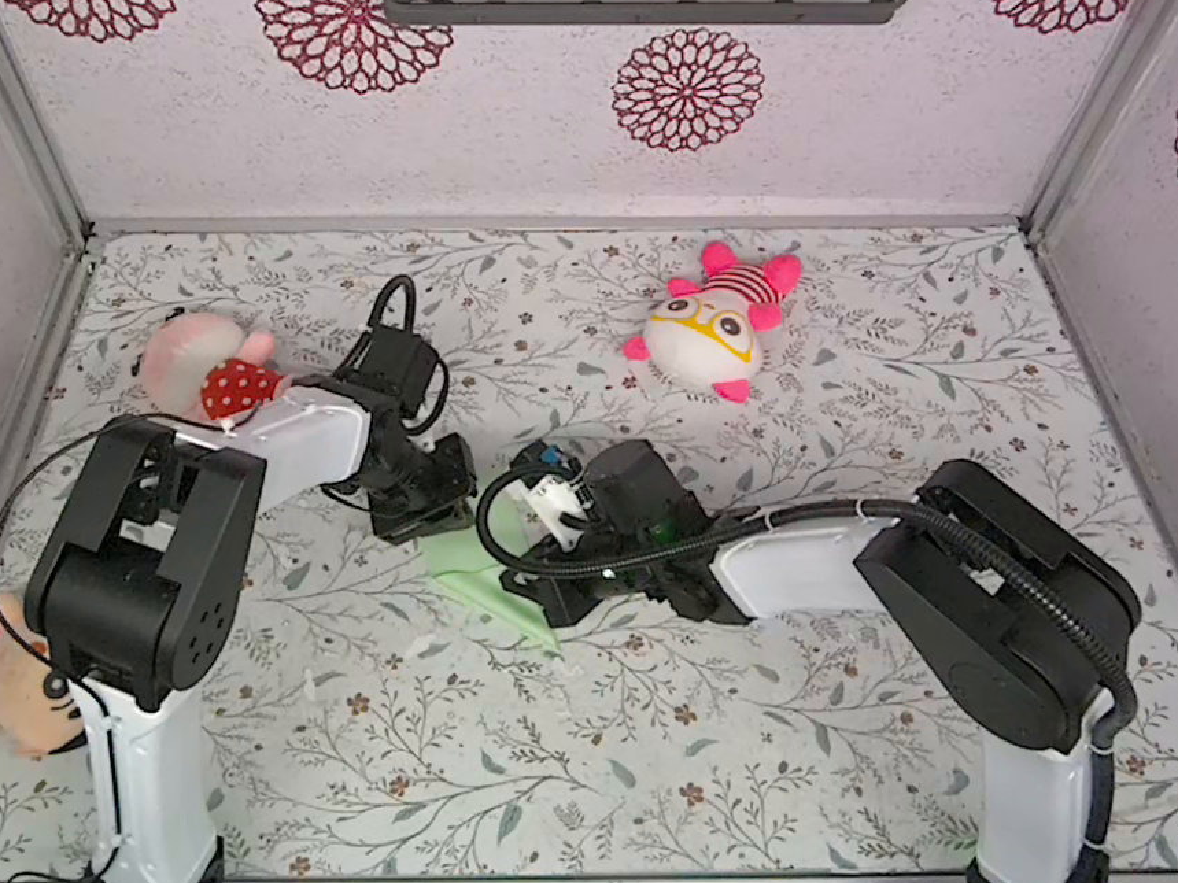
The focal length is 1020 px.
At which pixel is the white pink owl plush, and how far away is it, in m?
(706, 336), 1.028 m
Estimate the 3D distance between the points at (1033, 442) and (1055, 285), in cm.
29.2
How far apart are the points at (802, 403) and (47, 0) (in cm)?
88.8
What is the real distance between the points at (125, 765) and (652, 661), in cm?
47.3
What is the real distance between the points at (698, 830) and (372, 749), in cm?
27.2
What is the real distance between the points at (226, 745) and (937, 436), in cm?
74.2
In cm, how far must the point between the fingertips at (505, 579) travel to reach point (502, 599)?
2.2
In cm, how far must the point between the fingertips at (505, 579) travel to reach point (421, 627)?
8.7
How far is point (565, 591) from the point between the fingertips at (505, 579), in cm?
10.7
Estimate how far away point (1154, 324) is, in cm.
109.0
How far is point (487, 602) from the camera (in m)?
0.923
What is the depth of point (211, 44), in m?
1.090
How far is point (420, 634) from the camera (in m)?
0.914
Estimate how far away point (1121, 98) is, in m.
1.114
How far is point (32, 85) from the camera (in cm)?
111.6
